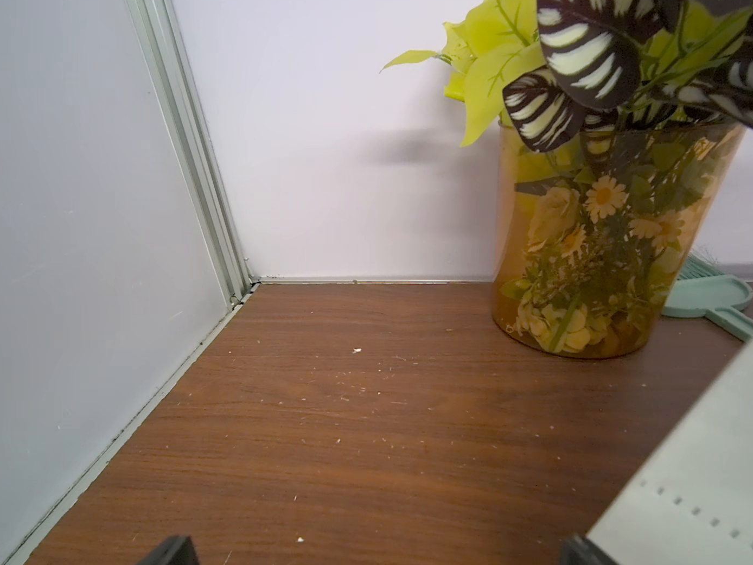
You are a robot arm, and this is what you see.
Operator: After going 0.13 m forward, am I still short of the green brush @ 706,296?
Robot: Yes.
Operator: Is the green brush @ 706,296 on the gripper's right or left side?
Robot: Right.
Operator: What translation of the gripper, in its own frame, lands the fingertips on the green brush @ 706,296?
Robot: Right: 0.335 m, down: 0.043 m and forward: 0.285 m.
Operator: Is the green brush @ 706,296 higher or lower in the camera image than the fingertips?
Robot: Higher.
